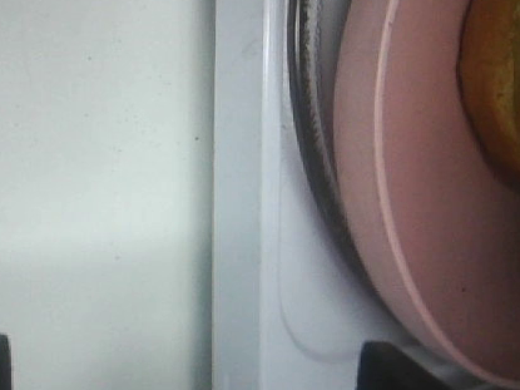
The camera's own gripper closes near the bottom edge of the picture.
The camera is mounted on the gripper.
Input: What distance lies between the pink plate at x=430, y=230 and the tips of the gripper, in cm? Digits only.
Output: 13.8
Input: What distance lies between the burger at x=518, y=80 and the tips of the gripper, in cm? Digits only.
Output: 16.1
